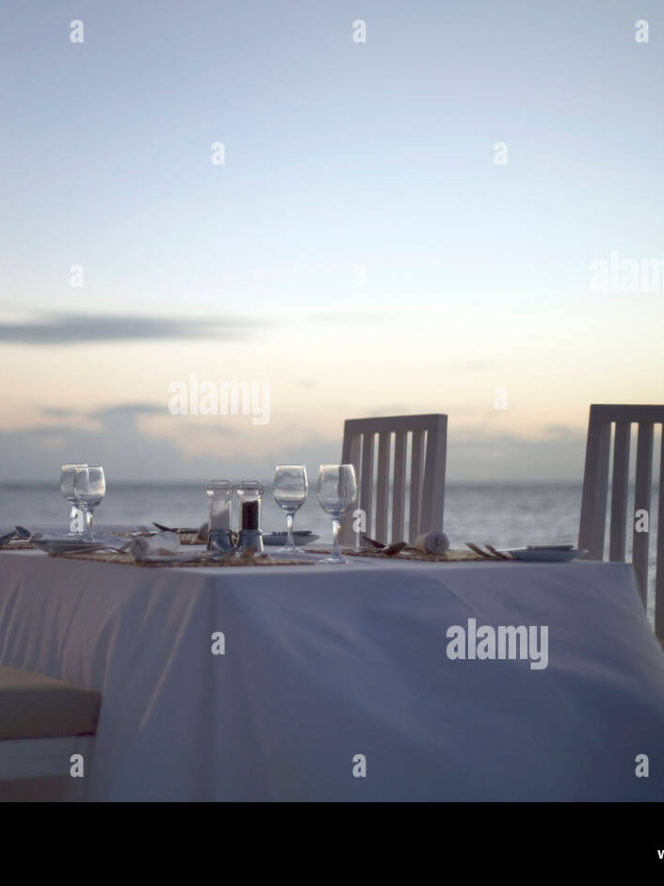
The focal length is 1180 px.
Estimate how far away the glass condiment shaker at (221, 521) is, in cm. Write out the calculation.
Edge pixels: (219, 480), (220, 554)
Real size ≈ 16.7 cm
Apparent size = √((220 − 219)² + (554 − 480)²) = 74 px
Depth = focal length × real size / apparent size = 1180 × 16.7 / 74 = 266.3 cm
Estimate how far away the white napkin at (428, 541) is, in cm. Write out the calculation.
Edge pixels: (412, 544), (449, 544)
Real size ≈ 8.3 cm
Apparent size = 449 − 412 = 37 px
Depth = focal length × real size / apparent size = 1180 × 8.3 / 37 = 264.7 cm
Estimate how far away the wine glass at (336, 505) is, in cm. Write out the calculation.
Edge pixels: (336, 465), (336, 563)
Real size ≈ 21.0 cm
Apparent size = 563 − 465 = 98 px
Depth = focal length × real size / apparent size = 1180 × 21.0 / 98 = 252.9 cm
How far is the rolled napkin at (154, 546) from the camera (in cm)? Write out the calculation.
Edge pixels: (128, 546), (180, 545)
Real size ≈ 10.5 cm
Apparent size = √((180 − 128)² + (546 − 545)²) = 52 px
Depth = focal length × real size / apparent size = 1180 × 10.5 / 52 = 238.3 cm
